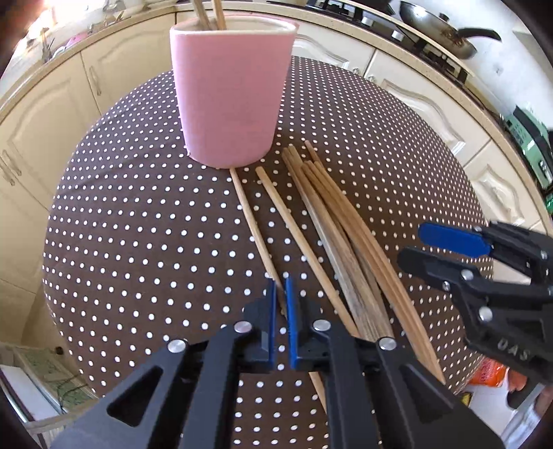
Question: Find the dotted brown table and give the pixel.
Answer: (138, 225)

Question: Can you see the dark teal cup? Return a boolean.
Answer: false

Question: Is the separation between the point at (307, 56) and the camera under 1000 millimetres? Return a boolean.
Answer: true

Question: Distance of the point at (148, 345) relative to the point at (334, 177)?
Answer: 188 millimetres

